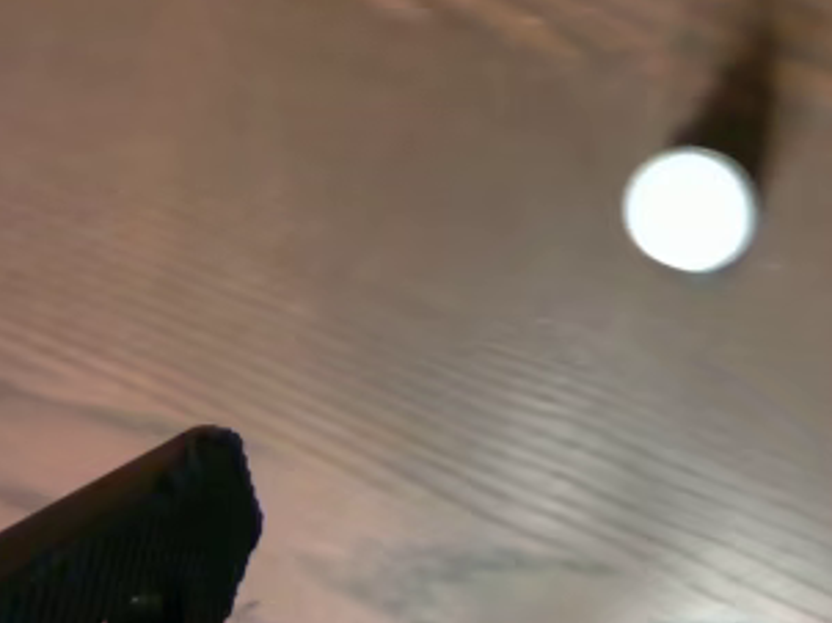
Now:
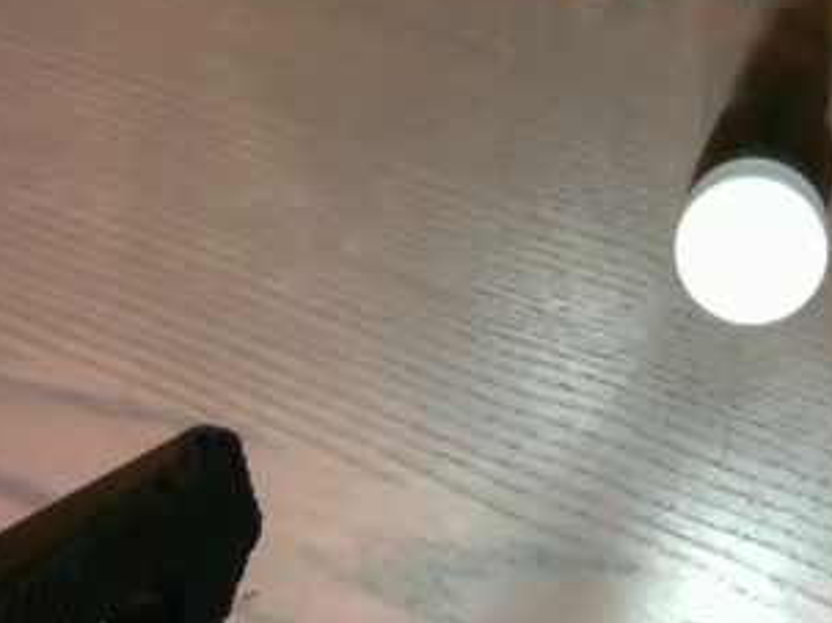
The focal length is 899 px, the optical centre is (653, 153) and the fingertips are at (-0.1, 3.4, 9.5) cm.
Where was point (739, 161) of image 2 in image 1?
[681, 151]
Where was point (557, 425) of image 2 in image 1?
[536, 433]
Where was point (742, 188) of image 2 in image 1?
[682, 168]
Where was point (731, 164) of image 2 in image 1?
[674, 153]
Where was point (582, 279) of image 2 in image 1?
[561, 299]
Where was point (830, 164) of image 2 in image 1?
[769, 192]
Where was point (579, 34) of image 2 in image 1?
[562, 87]
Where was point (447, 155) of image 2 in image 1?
[449, 192]
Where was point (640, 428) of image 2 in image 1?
[610, 435]
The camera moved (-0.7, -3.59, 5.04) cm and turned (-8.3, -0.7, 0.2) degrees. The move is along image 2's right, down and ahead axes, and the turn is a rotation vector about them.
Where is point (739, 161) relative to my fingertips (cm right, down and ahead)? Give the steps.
Match in image 1: (681, 151)
Lens distortion: small
Without the rotation = (681, 151) rotated by (8.3, 0.7, -0.2) degrees = (692, 20)
Shift in y = 20 - 161 = -141 px
Pixels from centre = 20 - 153 = -133 px
Depth = (focal length · move down - pixels from centre · move ahead) / shift = (899 · (-3.59) - (-133) · 5.04) / (-141) = (-3227.41 - (-670.32)) / (-141) = -2557.09 / (-141) = 18.1 cm
Right of the camera = (x - centre x) · depth / focal length = (739 - 653) · 18.1 / 899 = 1.7 cm
Down from the camera = (y - centre y) · depth / focal length = (161 - 153) · 18.1 / 899 = 0.2 cm
Offset = (right, down, depth) - fingertips = (1.7, 0.2, 18.1) - (-0.1, 3.4, 9.5) = (1.8, -3.2, 8.6) cm
Is that point where the fingertips would close? no
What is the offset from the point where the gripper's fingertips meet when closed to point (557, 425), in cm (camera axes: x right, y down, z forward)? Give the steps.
Match in image 1: (536, 433)
Lens distortion: small
Without the rotation = (536, 433) rotated by (8.3, 0.7, -0.2) degrees = (552, 295)
Shift in y = 295 - 425 = -130 px
Pixels from centre = 295 - 153 = 142 px
Depth = (focal length · move down - pixels from centre · move ahead) / shift = (899 · (-3.59) - 142 · 5.04) / (-130) = (-3227.41 - 715.68) / (-130) = -3943.09 / (-130) = 30.3 cm
Right of the camera = (x - centre x) · depth / focal length = (557 - 653) · 30.3 / 899 = -3.2 cm
Down from the camera = (y - centre y) · depth / focal length = (425 - 153) · 30.3 / 899 = 9.2 cm
Offset = (right, down, depth) - fingertips = (-3.2, 9.2, 30.3) - (-0.1, 3.4, 9.5) = (-3.1, 5.8, 20.8) cm
Is that point where the fingertips would close? no
